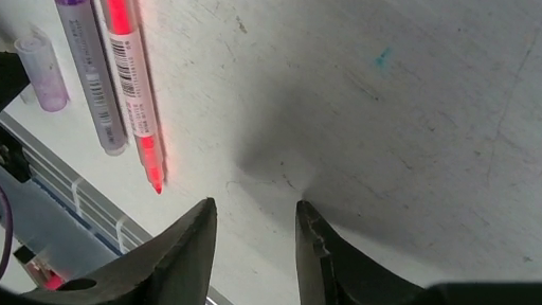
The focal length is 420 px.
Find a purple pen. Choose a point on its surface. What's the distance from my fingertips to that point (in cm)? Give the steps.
Where the fingertips would meet: pixel (254, 209), depth ~ 14.9 cm
Purple pen: pixel (73, 2), depth ~ 14.1 cm
Forward = object depth - fingertip depth = 14.1 - 14.9 = -0.8 cm
Right of the fingertips ~ -6.2 cm
Down from the fingertips ~ -7.2 cm
Distance = sqrt(forward**2 + right**2 + down**2) = sqrt((-0.8)**2 + (-6.2)**2 + (-7.2)**2) = 9.5 cm
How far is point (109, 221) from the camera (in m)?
0.331
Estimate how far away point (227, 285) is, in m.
0.255
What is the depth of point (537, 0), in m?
0.069
